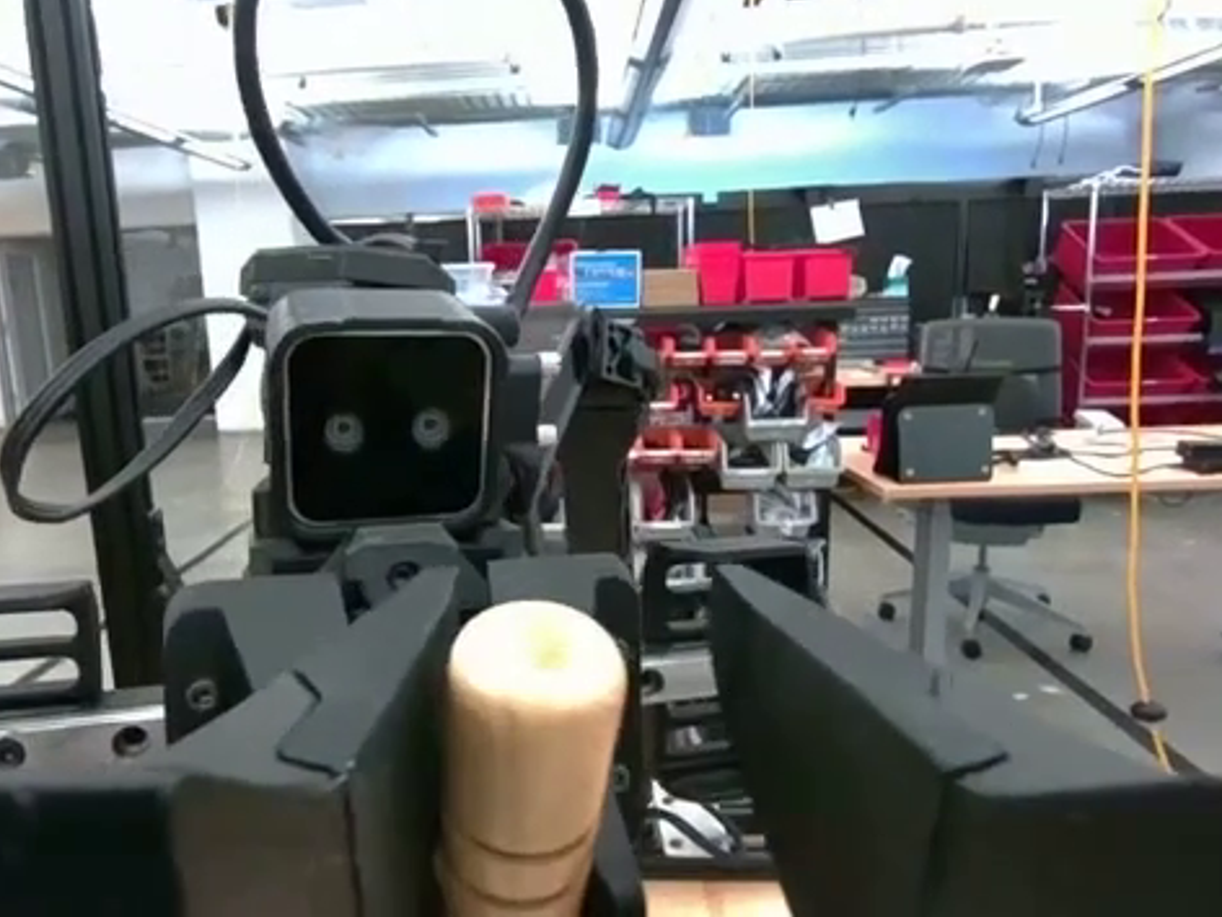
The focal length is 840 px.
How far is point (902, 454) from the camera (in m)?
2.081
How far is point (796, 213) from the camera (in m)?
4.779
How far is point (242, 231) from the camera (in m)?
5.449
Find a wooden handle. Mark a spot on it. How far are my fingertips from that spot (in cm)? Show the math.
Where the fingertips would meet: at (580, 597), depth ≈ 10.9 cm
Wooden handle: at (537, 672), depth ≈ 7.9 cm
Ahead = object depth - fingertip depth = 7.9 - 10.9 = -3.0 cm
Right of the fingertips ≈ -0.7 cm
Down from the fingertips ≈ 0.2 cm
Straight-line distance = √(ahead² + right² + down²) = √((-3.0)² + (-0.7)² + 0.2²) = 3.1 cm
